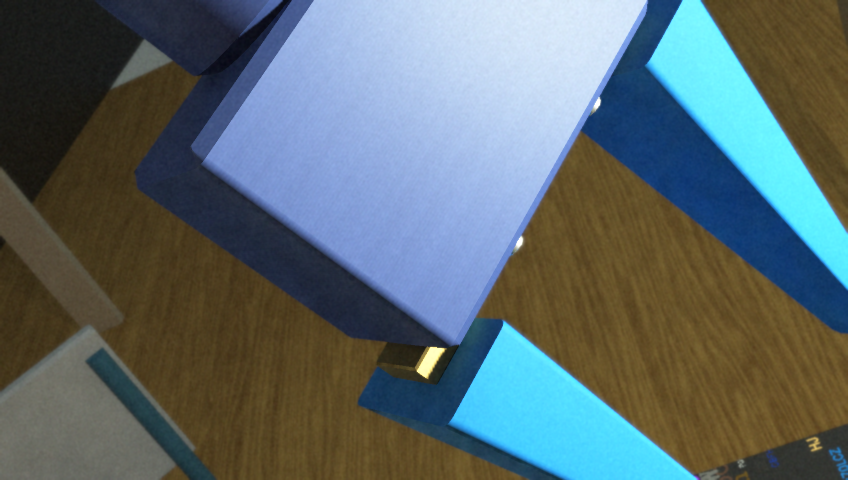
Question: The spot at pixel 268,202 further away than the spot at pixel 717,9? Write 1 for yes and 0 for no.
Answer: 0

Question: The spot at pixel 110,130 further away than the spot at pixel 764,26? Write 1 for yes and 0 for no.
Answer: 1

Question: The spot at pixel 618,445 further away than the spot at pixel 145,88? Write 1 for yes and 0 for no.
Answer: 0

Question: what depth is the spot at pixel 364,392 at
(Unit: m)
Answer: 0.23 metres or so.

